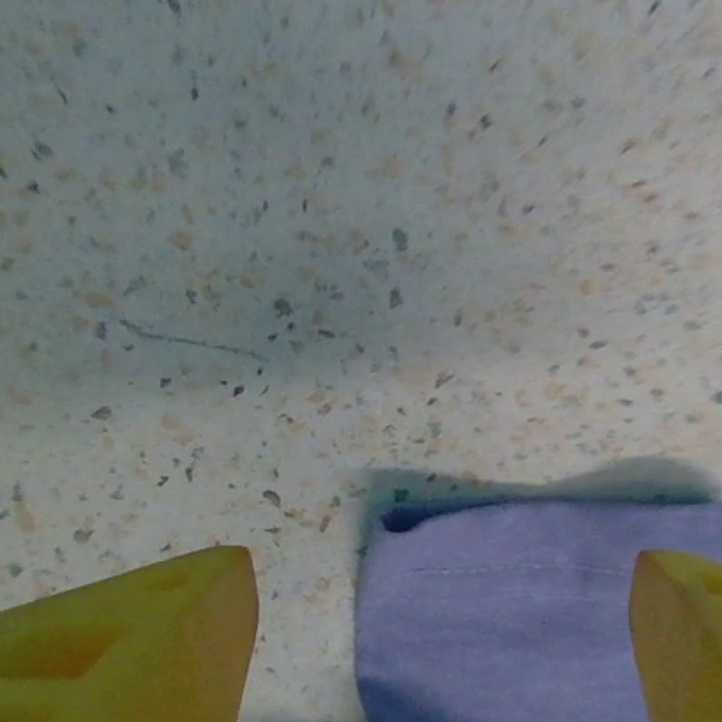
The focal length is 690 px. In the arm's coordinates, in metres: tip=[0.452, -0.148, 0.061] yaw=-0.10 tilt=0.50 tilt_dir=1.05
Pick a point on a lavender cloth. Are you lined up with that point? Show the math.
Lavender cloth: pixel (493, 648)
Spot straight below the gripper: (392, 498)
Error right in the picture ~ 0.021 m
Error up in the picture ~ -0.033 m
Picture right, in the arm's axes = (cos(yaw), sin(yaw)) = (cos(-0.10), sin(-0.10)) = (0.995, -0.100)
Picture up, in the arm's axes = (-sin(yaw), cos(yaw)) = (0.100, 0.995)
Move = error right * picture right + error up * picture up = 0.021 * (0.995, -0.100) + (-0.033) * (0.100, 0.995) = (0.018, -0.035) m
Target = tip + move = (0.452, -0.148) + (0.018, -0.035) = (0.470, -0.183) m
Distance to move = sqrt(0.018**2 + (-0.035)**2) = 0.039 m
Lined up (within 0.02 m)? 0.039 >= 0.02, so no
